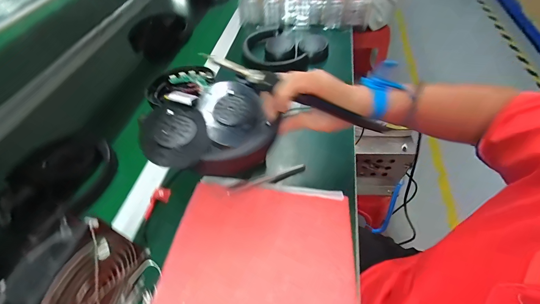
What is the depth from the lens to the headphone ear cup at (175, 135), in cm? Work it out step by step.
Edge pixels: (139, 140), (211, 140)
Real size across the line of sight ~ 7.5 cm
Apparent size = 211 - 139 = 72 px
Focal length ~ 250 px
Depth = focal length * real size / apparent size = 250 * 7.5 / 72 = 26.0 cm
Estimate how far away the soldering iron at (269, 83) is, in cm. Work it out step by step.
Edge pixels: (199, 54), (384, 123)
Real size across the line of sight ~ 21.6 cm
Apparent size = sqrt((384 - 199)**2 + (123 - 54)**2) = 197 px
Depth = focal length * real size / apparent size = 250 * 21.6 / 197 = 27.4 cm
